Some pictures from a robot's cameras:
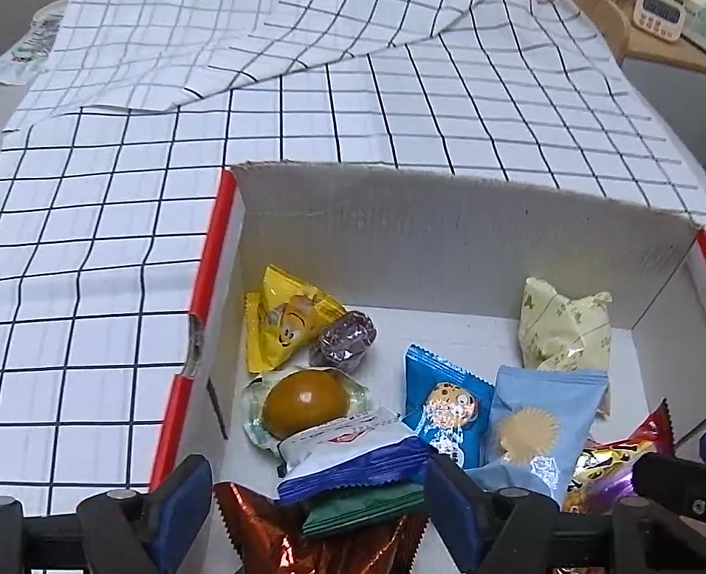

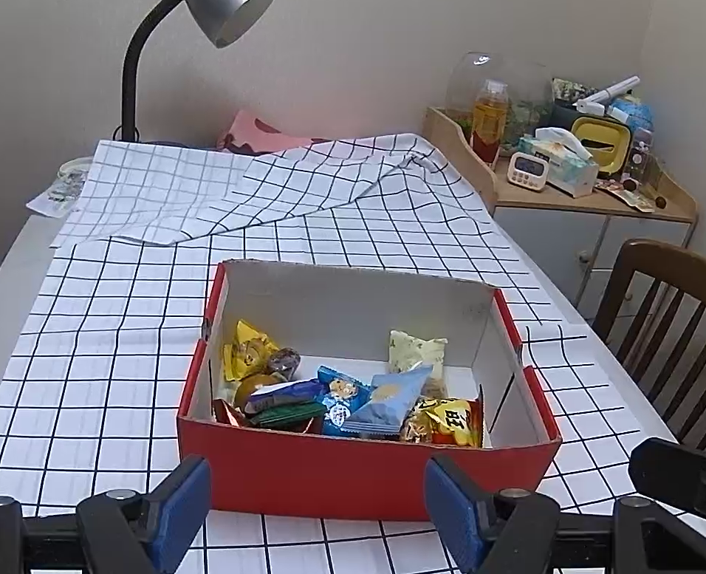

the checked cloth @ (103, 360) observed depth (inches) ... 21
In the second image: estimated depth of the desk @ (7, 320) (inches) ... 22
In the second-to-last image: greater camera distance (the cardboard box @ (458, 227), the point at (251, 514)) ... cardboard box @ (458, 227)
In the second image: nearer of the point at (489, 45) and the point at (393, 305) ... point at (393, 305)
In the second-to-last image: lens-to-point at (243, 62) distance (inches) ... 21
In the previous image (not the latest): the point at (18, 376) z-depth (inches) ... 12
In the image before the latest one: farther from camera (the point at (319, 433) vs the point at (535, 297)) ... point at (535, 297)
